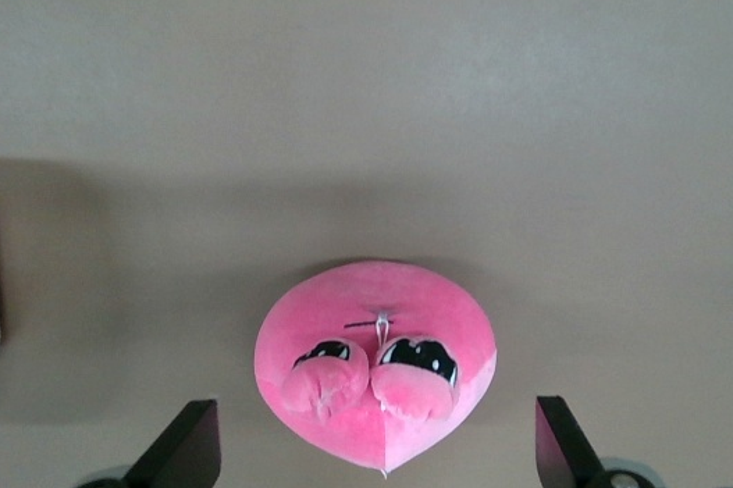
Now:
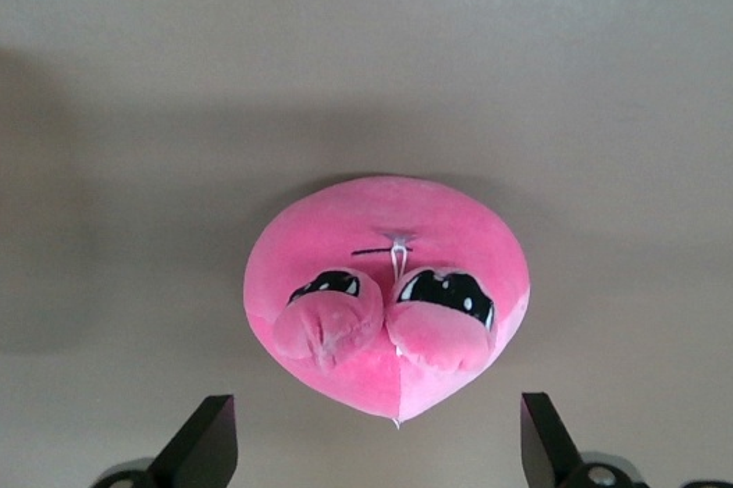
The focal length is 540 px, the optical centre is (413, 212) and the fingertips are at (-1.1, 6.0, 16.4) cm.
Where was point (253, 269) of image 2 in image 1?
[263, 341]
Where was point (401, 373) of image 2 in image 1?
[385, 425]
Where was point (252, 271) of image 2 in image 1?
[262, 343]
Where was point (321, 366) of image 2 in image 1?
[320, 417]
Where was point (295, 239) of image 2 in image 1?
[298, 316]
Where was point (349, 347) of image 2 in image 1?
[341, 401]
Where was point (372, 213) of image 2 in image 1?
[360, 293]
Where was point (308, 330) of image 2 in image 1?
[309, 387]
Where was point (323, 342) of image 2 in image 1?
[321, 397]
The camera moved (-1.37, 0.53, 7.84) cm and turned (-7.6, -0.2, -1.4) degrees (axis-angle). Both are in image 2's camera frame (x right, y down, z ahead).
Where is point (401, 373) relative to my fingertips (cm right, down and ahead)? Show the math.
Match in image 1: (385, 425)
Lens distortion: small
With the camera's turn undone = (385, 425) rotated by (7.6, 0.2, 1.4) degrees = (384, 345)
Parallax in y = 345 - 373 = -28 px
Pixels from centre = 345 - 212 = 133 px
Depth = (focal length * move down - pixels from centre * move ahead) / parallax = (540 * 0.53 - 133 * 7.84) / (-28) = (286.2 - 1042.72) / (-28) = -756.52 / (-28) = 27.0 cm
Right of the camera = (x - centre x) * depth / focal length = (401 - 413) * 27.0 / 540 = -0.6 cm
Down from the camera = (y - centre y) * depth / focal length = (373 - 212) * 27.0 / 540 = 8.1 cm
Offset = (right, down, depth) - fingertips = (-0.6, 8.1, 27.0) - (-1.1, 6.0, 16.4) = (0.5, 2.1, 10.6) cm
Between the fingers? no
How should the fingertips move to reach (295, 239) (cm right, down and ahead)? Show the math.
Match in image 1: (298, 316)
Lens distortion: small
With the camera's turn undone = (298, 316) rotated by (7.6, 0.2, 1.4) degrees = (300, 240)
Parallax in x = 300 - 295 = 5 px, too small to triangulate
Depth by eye: about 31.8 cm
Right of the camera = (x - centre x) * depth / focal length = (295 - 413) * 31.8 / 540 = -6.9 cm
Down from the camera = (y - centre y) * depth / focal length = (239 - 212) * 31.8 / 540 = 1.6 cm
Offset = (right, down, depth) - fingertips = (-6.9, 1.6, 31.8) - (-1.1, 6.0, 16.4) = (-5.8, -4.4, 15.4) cm
Between the fingers? no
